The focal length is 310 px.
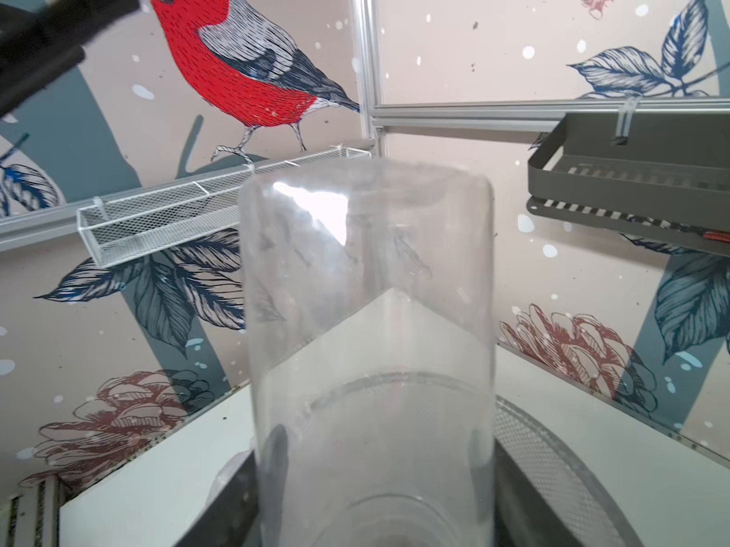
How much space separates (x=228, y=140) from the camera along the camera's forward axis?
53.7 cm

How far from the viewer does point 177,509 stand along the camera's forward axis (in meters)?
0.456

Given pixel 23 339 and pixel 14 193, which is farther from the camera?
pixel 23 339

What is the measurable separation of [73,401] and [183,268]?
9.89 inches

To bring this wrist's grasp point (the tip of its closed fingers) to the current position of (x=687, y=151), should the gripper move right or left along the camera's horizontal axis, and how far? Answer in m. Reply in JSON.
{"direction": "right", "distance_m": 0.353}

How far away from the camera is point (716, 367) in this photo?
408 mm

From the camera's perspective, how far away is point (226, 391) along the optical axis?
0.680m

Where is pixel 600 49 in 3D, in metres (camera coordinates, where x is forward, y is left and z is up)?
(0.384, -0.307, 0.273)

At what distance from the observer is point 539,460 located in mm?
205

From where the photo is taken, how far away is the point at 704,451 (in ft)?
1.429

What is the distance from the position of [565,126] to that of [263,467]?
48.1 cm

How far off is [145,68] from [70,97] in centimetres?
9.8

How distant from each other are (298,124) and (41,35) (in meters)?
0.565

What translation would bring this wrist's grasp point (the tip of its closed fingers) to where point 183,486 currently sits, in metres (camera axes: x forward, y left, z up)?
(0.387, 0.281, -0.253)

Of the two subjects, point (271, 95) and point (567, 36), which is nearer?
point (567, 36)

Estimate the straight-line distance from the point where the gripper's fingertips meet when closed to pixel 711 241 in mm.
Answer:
356

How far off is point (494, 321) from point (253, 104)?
622mm

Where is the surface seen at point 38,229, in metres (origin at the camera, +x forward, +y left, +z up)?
(0.408, 0.416, 0.052)

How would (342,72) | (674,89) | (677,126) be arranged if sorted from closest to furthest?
(677,126) → (674,89) → (342,72)

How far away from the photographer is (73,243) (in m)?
0.451

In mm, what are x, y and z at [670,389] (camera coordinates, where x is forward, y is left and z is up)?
(457, -474, -168)

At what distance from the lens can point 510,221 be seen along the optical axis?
1.844ft

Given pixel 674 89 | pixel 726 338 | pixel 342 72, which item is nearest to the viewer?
pixel 674 89

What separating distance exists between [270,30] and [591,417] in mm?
801

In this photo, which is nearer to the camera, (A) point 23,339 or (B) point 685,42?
(B) point 685,42

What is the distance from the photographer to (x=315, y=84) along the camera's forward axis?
0.602 meters

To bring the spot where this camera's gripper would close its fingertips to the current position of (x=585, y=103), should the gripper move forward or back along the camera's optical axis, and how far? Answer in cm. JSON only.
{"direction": "forward", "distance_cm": 28.4}
